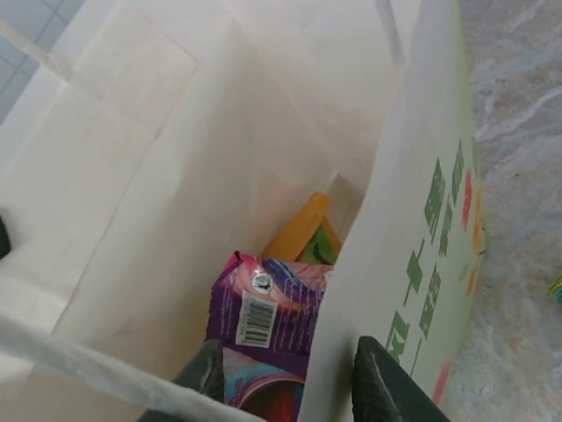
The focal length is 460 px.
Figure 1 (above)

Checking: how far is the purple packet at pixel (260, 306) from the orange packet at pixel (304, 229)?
75 millimeters
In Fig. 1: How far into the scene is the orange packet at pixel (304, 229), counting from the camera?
276 millimeters
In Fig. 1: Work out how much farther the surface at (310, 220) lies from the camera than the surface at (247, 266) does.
58 millimeters
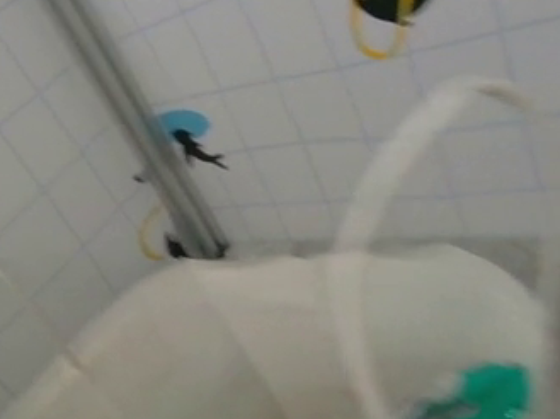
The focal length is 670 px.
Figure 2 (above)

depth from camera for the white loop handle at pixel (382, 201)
720 millimeters
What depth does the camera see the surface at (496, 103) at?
600 millimeters
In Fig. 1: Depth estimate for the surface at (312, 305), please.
213 millimeters
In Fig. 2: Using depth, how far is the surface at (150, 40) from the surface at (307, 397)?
492 millimeters
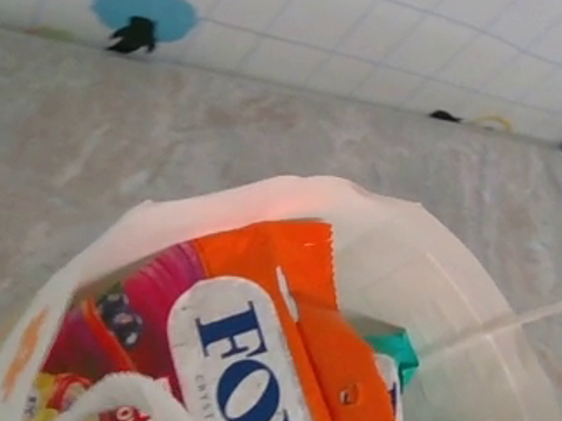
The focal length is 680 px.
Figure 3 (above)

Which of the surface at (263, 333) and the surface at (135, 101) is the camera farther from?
the surface at (135, 101)
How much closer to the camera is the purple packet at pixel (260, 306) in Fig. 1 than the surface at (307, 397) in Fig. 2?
142 millimeters
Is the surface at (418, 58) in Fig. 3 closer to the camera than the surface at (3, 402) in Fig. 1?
no
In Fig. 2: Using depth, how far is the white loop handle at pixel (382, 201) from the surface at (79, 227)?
334 millimeters
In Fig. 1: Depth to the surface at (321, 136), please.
269 millimeters
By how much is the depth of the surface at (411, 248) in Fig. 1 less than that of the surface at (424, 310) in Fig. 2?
134 millimeters
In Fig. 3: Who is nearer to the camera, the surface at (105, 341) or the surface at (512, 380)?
the surface at (105, 341)
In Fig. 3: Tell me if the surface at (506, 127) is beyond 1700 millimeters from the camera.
no
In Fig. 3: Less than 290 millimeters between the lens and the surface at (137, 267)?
yes
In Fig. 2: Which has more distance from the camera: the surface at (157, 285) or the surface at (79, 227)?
the surface at (79, 227)
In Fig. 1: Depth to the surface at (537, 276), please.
305 millimeters
